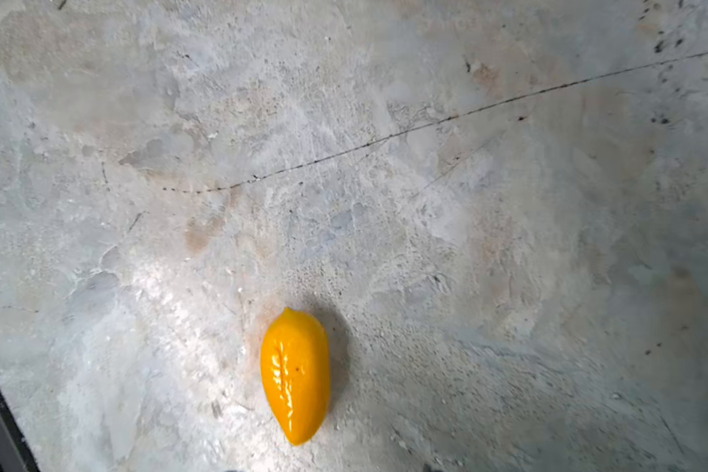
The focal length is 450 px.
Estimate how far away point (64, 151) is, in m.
0.186
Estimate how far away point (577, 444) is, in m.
0.149
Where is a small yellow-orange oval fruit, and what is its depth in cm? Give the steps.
Pixel: (295, 342)
Opposite edges: (262, 378), (329, 375)
Span in pixels = √((329 − 262)² + (378 − 375)²) = 67 px
Physical span ≈ 2.2 cm
Distance from the camera = focal length × physical span / span in pixels = 450 × 2.2 / 67 = 14.8 cm
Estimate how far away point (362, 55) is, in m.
0.175
